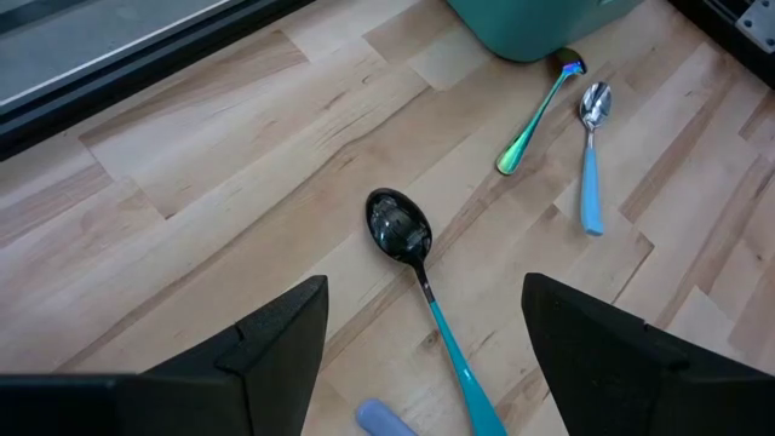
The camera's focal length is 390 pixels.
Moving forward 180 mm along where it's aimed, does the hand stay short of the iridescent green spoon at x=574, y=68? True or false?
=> True.
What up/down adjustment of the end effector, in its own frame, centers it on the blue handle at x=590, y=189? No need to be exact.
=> 31 mm down.
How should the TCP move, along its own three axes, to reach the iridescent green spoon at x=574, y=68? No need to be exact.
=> 162 mm to the right, 66 mm up, 300 mm forward.
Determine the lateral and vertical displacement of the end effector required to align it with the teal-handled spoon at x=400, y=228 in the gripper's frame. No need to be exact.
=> 4 mm to the left, 43 mm down.
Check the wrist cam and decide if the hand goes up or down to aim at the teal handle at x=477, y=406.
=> Down.
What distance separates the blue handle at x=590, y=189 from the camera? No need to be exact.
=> 324 mm.
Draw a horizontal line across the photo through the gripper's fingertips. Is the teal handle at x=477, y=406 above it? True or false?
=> False.
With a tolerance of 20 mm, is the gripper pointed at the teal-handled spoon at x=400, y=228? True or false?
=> False.
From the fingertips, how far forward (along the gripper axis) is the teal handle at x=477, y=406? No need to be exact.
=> 99 mm.
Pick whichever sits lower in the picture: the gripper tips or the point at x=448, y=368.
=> The point at x=448, y=368.
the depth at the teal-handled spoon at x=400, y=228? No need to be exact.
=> 276 mm.
